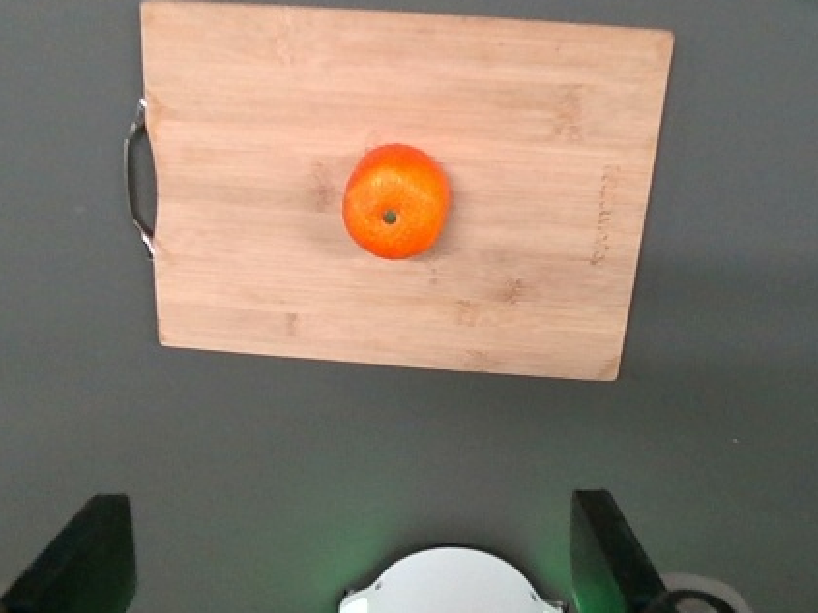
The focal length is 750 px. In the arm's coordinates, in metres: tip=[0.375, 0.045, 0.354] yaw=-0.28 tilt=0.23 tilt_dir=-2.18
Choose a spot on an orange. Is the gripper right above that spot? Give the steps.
Orange: at (399, 196)
Where the gripper would land: (420, 216)
Offset right in the image: about -0.012 m
Offset up in the image: about 0.012 m
Image right, in the arm's axes = (cos(yaw), sin(yaw)) = (cos(-0.28), sin(-0.28)) = (0.961, -0.276)
Image up, in the arm's axes = (-sin(yaw), cos(yaw)) = (0.276, 0.961)
Move = offset right * image right + offset up * image up = -0.012 * (0.961, -0.276) + 0.012 * (0.276, 0.961) = (-0.008, 0.015) m
New position = tip + move = (0.375, 0.045) + (-0.008, 0.015) = (0.367, 0.060) m
Distance to move = sqrt((-0.008)^2 + 0.015^2) = 0.017 m
Lined up (within 0.02 m)? 0.017 < 0.02, so yes
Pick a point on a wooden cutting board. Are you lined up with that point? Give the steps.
Wooden cutting board: at (536, 113)
Where the gripper would land: (420, 216)
Offset right in the image: about 0.072 m
Offset up in the image: about 0.053 m
Image right, in the arm's axes = (cos(yaw), sin(yaw)) = (cos(-0.28), sin(-0.28)) = (0.961, -0.276)
Image up, in the arm's axes = (-sin(yaw), cos(yaw)) = (0.276, 0.961)
Move = offset right * image right + offset up * image up = 0.072 * (0.961, -0.276) + 0.053 * (0.276, 0.961) = (0.084, 0.031) m
New position = tip + move = (0.375, 0.045) + (0.084, 0.031) = (0.459, 0.076) m
Distance to move = sqrt(0.084^2 + 0.031^2) = 0.090 m
Lined up (within 0.02 m)? 0.090 >= 0.02, so no
